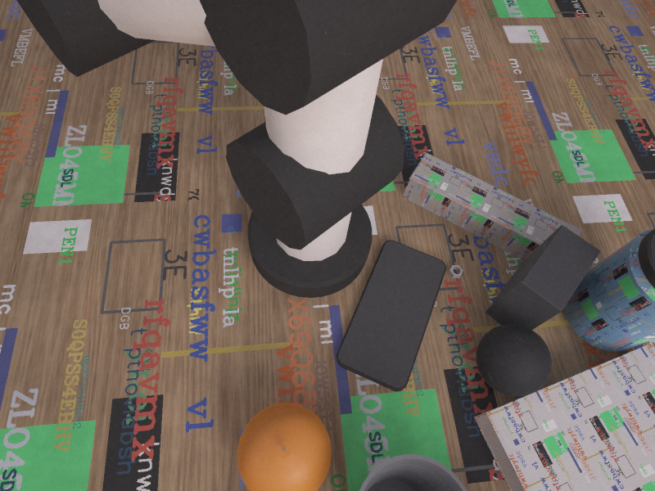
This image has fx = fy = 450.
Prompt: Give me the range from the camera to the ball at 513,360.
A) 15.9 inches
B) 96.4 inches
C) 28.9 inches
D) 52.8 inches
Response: A)

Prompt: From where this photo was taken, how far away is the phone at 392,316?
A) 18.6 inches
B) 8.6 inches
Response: A)

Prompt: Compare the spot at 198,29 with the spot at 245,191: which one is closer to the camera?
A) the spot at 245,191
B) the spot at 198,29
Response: B)

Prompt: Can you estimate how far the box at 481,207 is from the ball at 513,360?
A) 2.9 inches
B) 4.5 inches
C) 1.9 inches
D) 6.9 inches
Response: D)

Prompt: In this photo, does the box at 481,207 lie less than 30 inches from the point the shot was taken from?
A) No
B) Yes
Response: B)

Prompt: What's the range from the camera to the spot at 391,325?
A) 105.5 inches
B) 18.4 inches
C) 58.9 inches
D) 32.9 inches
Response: B)

